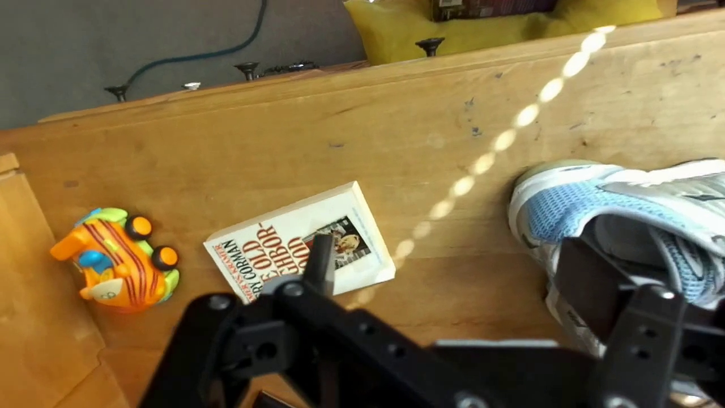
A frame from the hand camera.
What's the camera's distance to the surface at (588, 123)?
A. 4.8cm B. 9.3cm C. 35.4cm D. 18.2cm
C.
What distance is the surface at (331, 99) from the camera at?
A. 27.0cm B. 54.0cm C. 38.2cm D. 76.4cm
C.
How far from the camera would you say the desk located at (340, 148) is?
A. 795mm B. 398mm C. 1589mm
B.
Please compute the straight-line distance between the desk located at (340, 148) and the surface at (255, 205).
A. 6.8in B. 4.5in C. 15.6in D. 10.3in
B.
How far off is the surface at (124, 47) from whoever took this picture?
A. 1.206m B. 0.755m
A.
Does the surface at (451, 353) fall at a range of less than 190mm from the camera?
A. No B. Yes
B.
